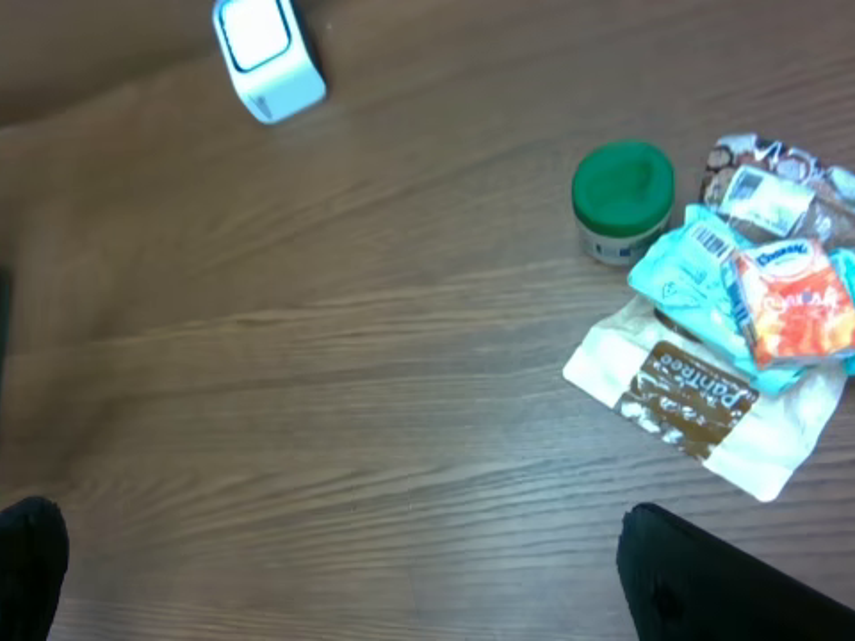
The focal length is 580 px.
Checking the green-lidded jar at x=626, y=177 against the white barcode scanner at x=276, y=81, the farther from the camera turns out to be the white barcode scanner.
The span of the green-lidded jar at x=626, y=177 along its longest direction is 9 centimeters.
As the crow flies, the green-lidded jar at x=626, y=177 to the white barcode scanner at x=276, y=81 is 37 centimeters.
